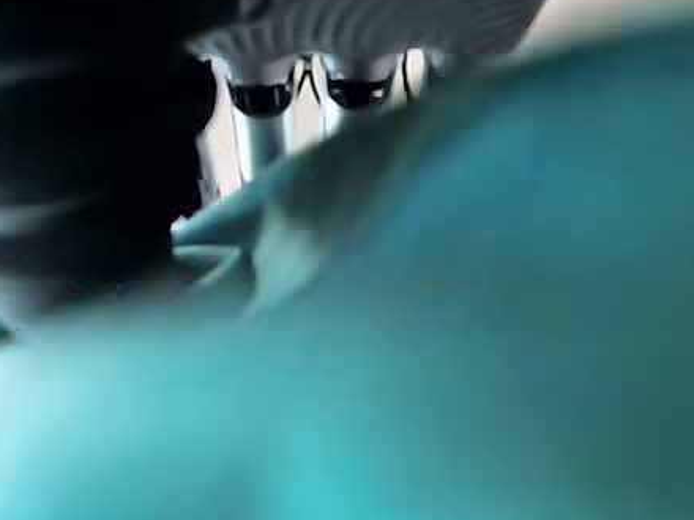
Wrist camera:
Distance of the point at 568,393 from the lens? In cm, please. 8.6 cm
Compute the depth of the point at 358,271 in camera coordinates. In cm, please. 10.5 cm
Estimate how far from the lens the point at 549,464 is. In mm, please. 80 mm
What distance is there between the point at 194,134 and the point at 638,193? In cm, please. 8.5 cm
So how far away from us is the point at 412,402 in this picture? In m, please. 0.089 m
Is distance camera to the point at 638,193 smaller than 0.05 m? no
